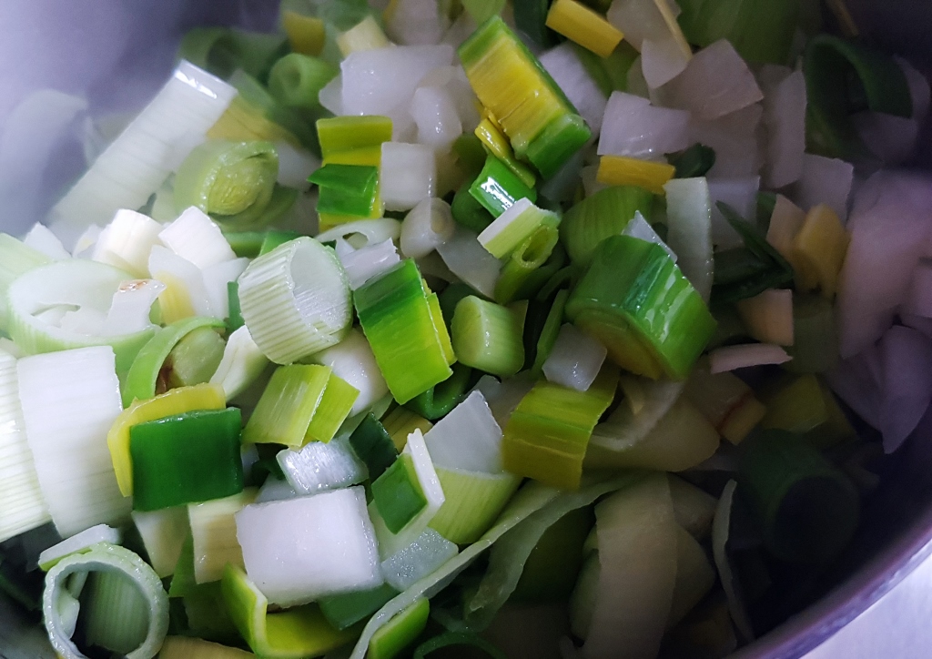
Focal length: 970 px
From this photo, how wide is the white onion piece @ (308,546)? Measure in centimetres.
2.0 centimetres
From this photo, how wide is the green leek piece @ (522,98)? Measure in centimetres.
1.2 centimetres
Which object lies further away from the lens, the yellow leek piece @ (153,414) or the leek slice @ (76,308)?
The leek slice
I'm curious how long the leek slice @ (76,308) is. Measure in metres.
0.027 metres
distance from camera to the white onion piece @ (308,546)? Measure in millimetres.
148 millimetres
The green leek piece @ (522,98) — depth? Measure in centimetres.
17.1 centimetres
